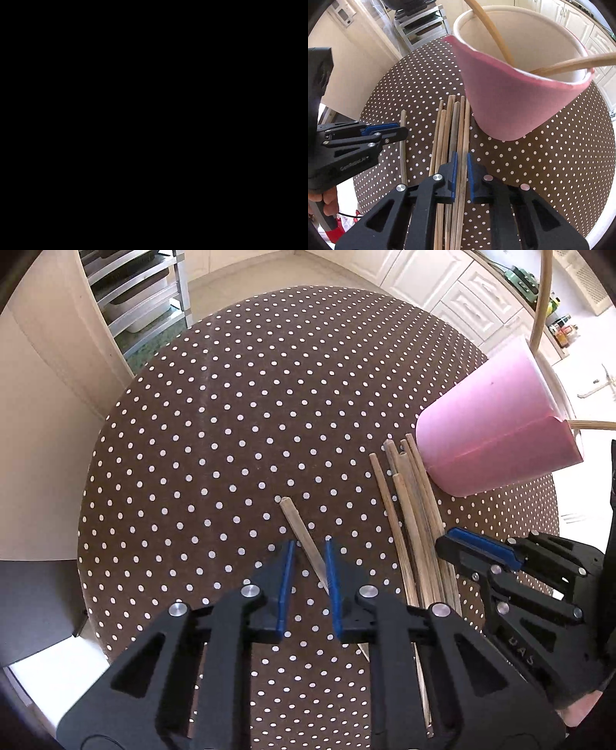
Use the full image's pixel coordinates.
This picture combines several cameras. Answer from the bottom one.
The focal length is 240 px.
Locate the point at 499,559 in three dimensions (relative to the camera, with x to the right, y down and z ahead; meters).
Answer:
(0.114, 0.042, 0.103)

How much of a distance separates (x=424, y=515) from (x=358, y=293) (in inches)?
10.69

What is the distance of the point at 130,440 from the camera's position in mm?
137

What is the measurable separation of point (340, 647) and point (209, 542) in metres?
0.117

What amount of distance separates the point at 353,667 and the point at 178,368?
27.2 cm

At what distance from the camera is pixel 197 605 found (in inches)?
5.06

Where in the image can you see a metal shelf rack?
[144, 308]

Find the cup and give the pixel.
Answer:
(497,434)

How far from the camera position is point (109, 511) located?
124 mm

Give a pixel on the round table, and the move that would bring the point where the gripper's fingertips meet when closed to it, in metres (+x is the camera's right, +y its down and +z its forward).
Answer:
(230, 423), offset (-0.055, -0.081, 0.027)

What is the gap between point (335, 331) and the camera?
0.195 meters

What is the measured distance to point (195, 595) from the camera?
130 millimetres

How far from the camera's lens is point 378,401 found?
0.187m

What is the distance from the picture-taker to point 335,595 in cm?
7.9

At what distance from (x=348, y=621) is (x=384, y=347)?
0.238 metres

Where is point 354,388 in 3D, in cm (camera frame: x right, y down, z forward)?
(3.9, -8.5, 18.5)

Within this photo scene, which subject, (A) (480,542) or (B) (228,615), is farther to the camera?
(A) (480,542)

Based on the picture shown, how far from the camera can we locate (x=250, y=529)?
0.147m

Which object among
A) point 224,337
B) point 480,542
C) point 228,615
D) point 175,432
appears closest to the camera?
point 228,615

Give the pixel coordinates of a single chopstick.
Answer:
[304,539]

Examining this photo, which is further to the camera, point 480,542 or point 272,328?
point 272,328
